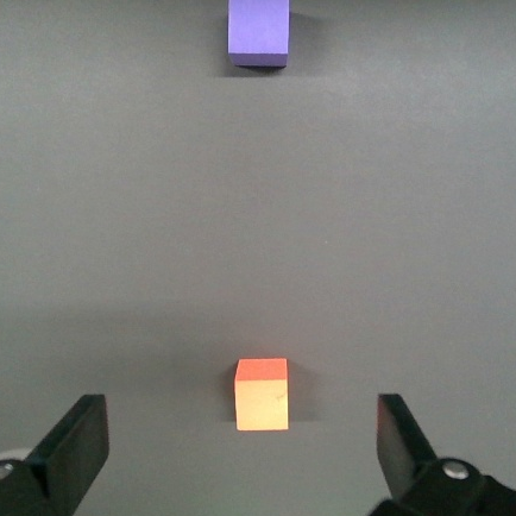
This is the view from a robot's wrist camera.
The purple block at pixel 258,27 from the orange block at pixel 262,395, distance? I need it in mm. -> 400
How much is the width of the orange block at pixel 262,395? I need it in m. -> 0.062
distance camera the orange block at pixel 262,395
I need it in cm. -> 53.2
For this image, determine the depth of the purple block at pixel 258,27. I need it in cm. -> 46.6
